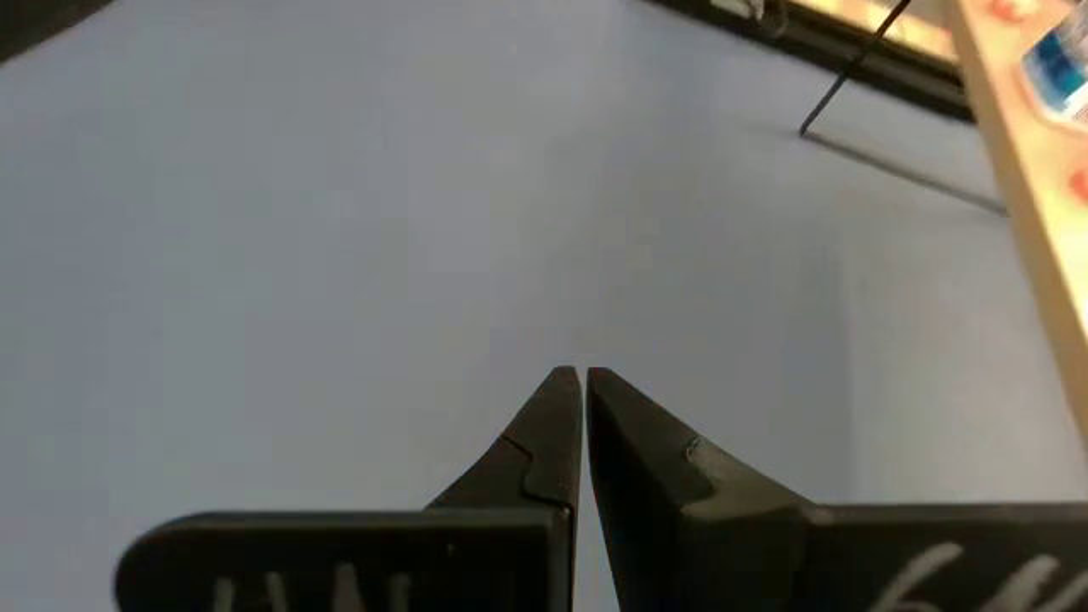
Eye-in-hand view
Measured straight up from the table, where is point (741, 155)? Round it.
approximately 0 cm
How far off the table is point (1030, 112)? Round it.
approximately 15 cm
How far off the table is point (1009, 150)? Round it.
approximately 14 cm
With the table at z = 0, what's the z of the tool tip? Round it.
approximately 16 cm
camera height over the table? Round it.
approximately 26 cm
